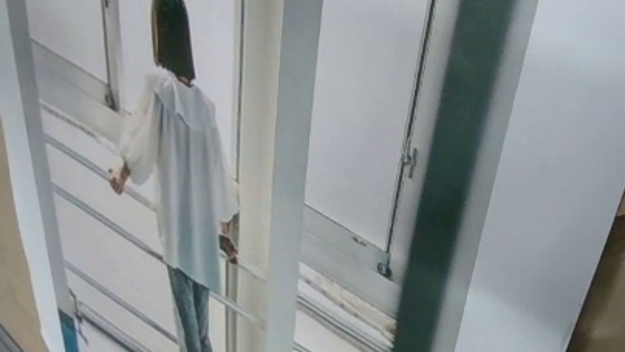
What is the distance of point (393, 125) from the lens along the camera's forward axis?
0.511 feet

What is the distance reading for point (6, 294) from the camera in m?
0.474

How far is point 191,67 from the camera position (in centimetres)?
21.2

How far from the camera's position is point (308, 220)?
7.45 inches

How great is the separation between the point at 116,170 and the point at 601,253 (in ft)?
0.648

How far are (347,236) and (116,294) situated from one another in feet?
0.556

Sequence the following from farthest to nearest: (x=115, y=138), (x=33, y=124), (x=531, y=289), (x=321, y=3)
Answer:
(x=33, y=124), (x=115, y=138), (x=321, y=3), (x=531, y=289)

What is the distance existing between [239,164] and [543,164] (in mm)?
103

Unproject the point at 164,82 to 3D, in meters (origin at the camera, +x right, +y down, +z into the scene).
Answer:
(-0.047, -0.029, 0.225)

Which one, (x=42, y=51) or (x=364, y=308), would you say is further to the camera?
(x=42, y=51)

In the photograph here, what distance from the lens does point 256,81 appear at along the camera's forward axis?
0.190 m

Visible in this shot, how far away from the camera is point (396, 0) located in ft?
0.479

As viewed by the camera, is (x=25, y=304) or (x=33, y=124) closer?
(x=33, y=124)

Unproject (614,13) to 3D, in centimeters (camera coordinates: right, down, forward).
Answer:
(5.1, -2.7, 11.1)

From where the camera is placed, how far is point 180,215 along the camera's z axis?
24.3 centimetres

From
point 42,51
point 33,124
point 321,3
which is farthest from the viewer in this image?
point 33,124

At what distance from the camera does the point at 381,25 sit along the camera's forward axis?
0.151m

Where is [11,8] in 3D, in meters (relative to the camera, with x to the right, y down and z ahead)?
(-0.124, -0.068, 0.301)

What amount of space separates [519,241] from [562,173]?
1.9cm

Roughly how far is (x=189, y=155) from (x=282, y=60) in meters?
0.063

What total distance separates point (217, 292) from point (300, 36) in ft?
0.353

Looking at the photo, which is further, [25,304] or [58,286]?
[25,304]

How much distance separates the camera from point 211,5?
0.196m
